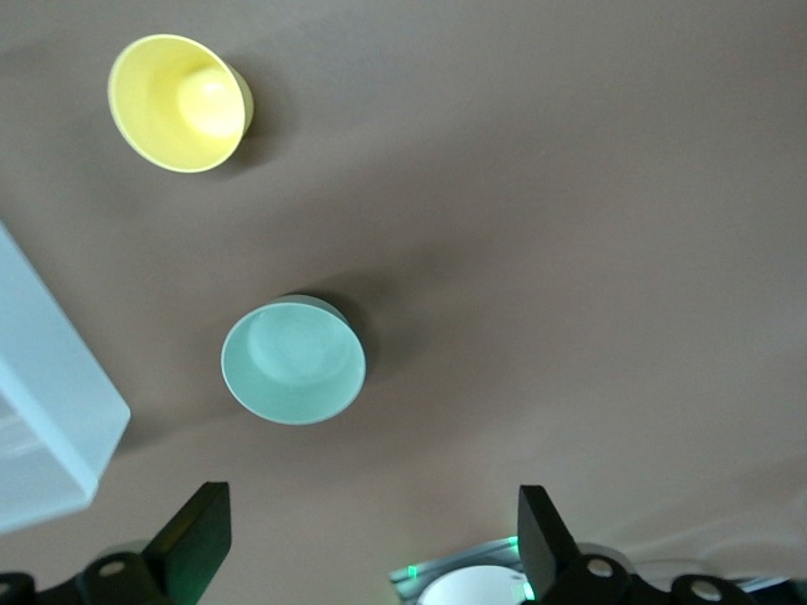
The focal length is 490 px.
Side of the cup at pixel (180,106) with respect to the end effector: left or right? Should be left.
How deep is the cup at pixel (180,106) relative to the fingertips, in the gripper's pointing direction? 8.5in more.
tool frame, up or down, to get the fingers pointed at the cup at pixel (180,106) You'd move up.
